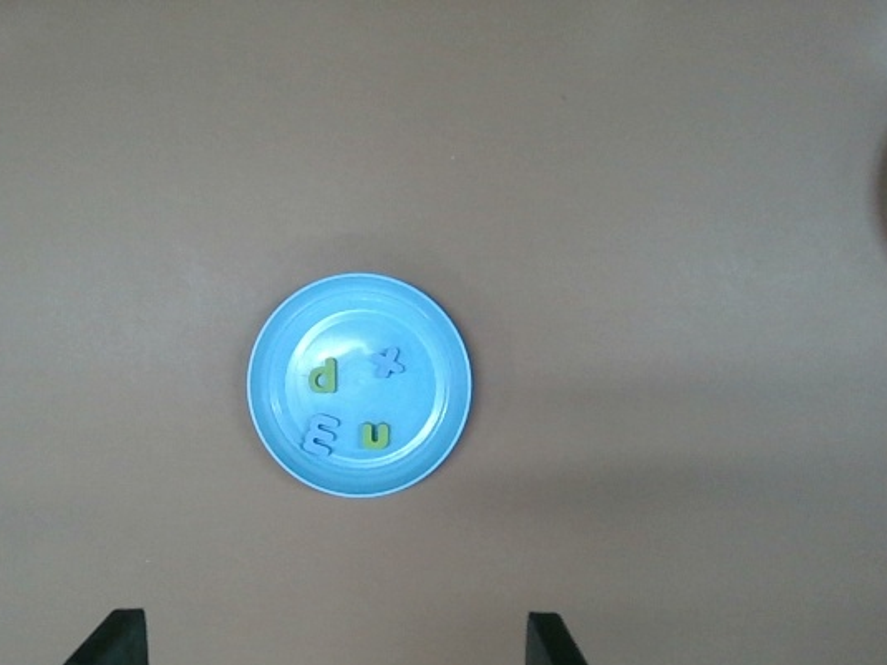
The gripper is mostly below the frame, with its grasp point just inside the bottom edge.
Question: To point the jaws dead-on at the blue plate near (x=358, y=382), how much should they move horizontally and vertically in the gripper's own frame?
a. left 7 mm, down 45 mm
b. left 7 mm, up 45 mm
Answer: b

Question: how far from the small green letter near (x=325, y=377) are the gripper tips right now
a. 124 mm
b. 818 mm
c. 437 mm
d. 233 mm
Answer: c

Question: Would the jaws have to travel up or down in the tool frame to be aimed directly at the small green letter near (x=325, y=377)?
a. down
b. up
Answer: b

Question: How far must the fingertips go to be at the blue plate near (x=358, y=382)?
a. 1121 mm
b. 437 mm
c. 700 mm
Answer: b

